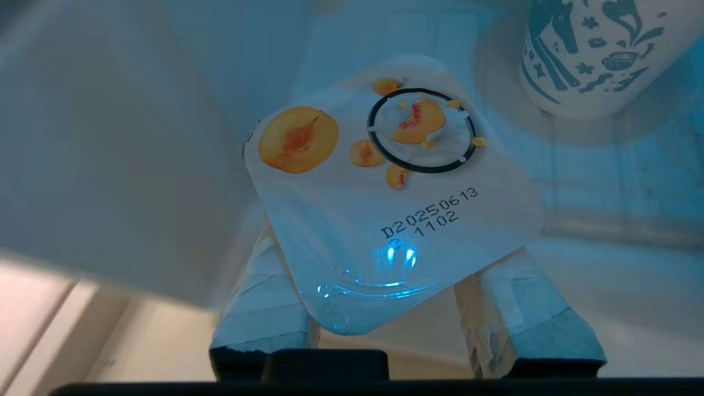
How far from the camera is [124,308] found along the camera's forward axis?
0.230 m

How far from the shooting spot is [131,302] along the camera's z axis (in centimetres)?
23.1

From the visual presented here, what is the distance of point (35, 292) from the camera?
0.794 ft

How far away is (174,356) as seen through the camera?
21.3 cm

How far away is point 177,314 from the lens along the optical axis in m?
0.223

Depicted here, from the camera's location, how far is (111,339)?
22.3 cm

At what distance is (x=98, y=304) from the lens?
0.215m
